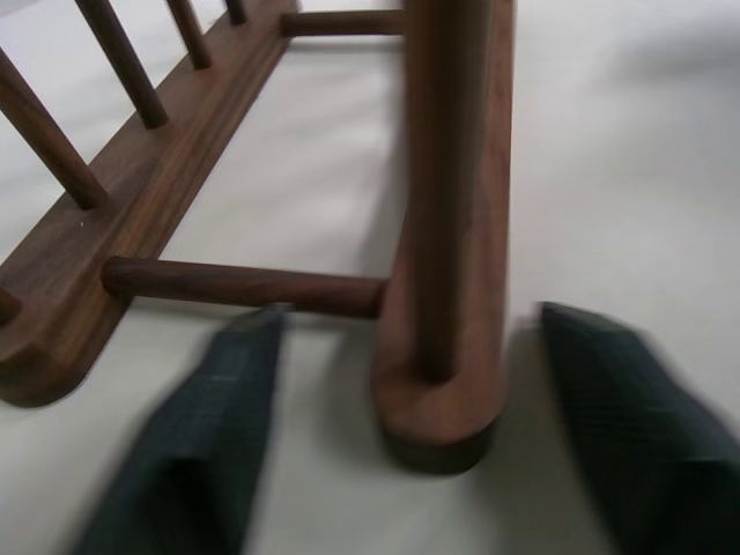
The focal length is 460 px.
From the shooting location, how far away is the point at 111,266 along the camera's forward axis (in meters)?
0.121

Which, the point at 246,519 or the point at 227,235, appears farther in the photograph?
the point at 227,235

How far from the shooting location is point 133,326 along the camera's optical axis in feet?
0.411

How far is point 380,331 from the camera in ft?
0.309

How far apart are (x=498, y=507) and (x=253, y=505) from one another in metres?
0.045

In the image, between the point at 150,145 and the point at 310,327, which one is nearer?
the point at 310,327

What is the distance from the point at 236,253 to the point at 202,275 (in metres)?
0.027

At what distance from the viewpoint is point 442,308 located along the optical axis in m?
0.073

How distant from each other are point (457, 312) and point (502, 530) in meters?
0.042

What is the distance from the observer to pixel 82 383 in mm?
116

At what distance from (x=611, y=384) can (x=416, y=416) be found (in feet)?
0.106

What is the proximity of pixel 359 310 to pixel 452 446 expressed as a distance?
0.122 feet

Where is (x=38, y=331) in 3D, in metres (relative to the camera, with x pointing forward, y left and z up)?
(0.104, 0.077, -0.012)

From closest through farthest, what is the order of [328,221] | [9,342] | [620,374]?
1. [620,374]
2. [9,342]
3. [328,221]

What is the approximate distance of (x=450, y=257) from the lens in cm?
6.5

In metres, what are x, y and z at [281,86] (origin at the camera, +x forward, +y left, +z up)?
(0.208, 0.041, 0.089)

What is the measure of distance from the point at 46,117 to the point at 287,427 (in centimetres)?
10.4

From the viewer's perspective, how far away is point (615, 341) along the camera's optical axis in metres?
0.077

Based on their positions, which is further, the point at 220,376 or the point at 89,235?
the point at 89,235

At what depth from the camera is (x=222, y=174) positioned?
6.65 inches

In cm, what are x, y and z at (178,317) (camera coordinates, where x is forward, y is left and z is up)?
(12.5, 5.3, -1.1)

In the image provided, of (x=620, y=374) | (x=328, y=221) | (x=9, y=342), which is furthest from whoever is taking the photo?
(x=328, y=221)

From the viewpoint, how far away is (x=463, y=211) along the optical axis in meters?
0.062
